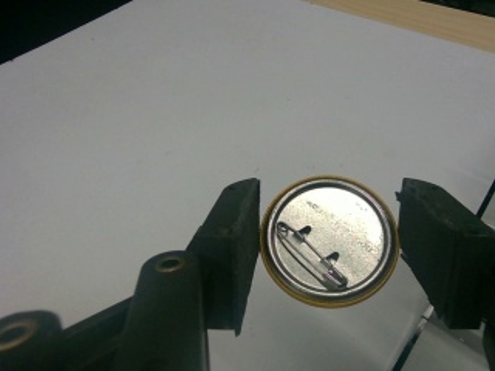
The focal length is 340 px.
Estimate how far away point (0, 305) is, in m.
0.18
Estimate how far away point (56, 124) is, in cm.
27.3
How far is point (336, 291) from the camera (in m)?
0.08
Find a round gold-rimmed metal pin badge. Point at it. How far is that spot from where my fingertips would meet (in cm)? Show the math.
Where the fingertips would meet: pixel (326, 204), depth ≈ 11.2 cm
Round gold-rimmed metal pin badge: pixel (328, 240), depth ≈ 8.9 cm
Ahead = object depth − fingertip depth = 8.9 − 11.2 = -2.3 cm
Right of the fingertips ≈ -0.1 cm
Down from the fingertips ≈ 0.8 cm
Total distance = √(ahead² + right² + down²) = √((-2.3)² + (-0.1)² + 0.8²) = 2.4 cm
